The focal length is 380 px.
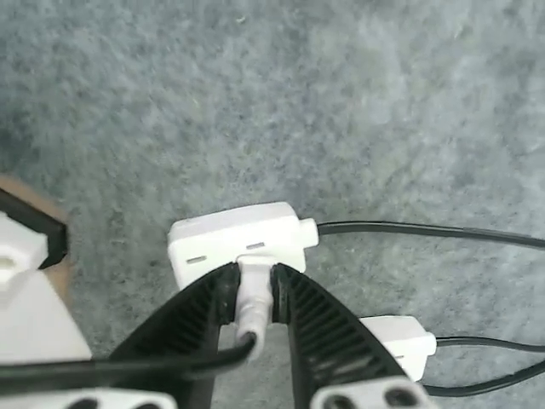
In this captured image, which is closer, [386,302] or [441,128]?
[441,128]

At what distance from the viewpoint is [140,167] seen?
0.141m

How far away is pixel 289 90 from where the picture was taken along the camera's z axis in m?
0.137

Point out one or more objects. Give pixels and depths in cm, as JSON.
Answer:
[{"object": "small white plug", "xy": [249, 307], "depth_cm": 11.6}, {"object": "white socket", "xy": [229, 241], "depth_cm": 13.9}]

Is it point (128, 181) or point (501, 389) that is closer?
point (128, 181)

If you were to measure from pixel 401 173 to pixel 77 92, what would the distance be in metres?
0.122

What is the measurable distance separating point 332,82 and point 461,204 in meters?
0.079

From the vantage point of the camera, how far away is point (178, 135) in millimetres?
138

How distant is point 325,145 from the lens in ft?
0.482

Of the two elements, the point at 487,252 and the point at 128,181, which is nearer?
the point at 128,181

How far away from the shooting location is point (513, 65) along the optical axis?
14.4 centimetres

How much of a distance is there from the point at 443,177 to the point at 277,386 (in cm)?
12.9

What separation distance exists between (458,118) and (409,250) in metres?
0.060

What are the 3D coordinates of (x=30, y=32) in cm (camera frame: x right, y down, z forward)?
(-7.8, -5.4, 11.9)

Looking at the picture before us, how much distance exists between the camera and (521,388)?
0.736 ft

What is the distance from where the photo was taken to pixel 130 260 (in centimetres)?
15.5

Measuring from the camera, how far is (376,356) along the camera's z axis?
3.34 inches

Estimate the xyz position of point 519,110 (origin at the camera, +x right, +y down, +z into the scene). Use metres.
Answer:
(0.094, -0.037, 0.151)
